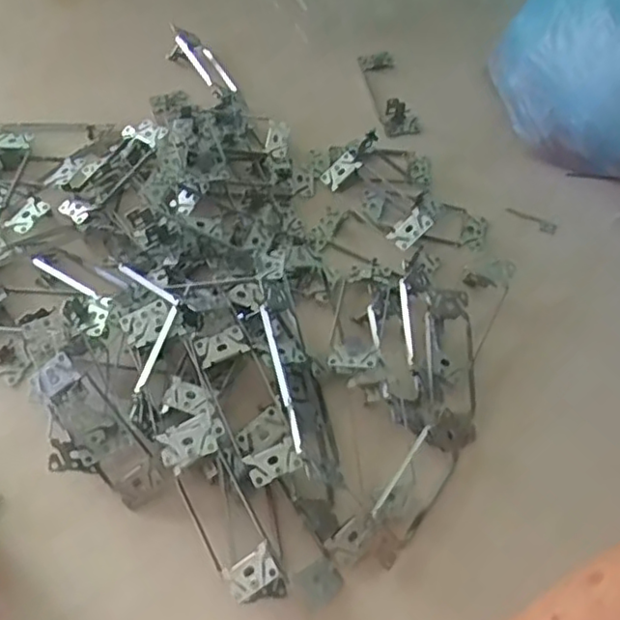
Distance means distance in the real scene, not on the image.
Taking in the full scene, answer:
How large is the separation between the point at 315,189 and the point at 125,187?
6.21 inches

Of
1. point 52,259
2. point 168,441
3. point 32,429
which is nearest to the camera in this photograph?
point 168,441

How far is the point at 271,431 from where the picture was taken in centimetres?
41.4

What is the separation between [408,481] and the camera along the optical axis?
41.8 centimetres

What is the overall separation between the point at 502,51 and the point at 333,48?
0.523 feet

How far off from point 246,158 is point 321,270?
127 millimetres

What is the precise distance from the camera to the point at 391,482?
41.3 cm

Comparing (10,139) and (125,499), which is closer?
(125,499)

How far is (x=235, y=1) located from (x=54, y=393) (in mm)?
433

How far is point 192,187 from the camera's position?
0.503 m

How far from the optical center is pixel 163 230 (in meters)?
0.493

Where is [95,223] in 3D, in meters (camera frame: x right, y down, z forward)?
(-0.170, -0.069, 0.508)

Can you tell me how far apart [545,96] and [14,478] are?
1.643 ft

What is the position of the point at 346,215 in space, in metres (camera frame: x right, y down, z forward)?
(0.030, -0.078, 0.530)

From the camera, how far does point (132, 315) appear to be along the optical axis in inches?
17.33

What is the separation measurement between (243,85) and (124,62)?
4.61 inches

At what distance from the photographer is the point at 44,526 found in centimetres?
40.8

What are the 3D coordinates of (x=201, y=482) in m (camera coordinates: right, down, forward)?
(-0.070, 0.112, 0.415)

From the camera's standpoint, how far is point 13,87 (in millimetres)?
594

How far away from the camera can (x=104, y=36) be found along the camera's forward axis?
2.029 feet

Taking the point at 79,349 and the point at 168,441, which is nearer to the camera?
the point at 168,441

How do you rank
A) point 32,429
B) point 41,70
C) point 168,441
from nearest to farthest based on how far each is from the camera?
1. point 168,441
2. point 32,429
3. point 41,70
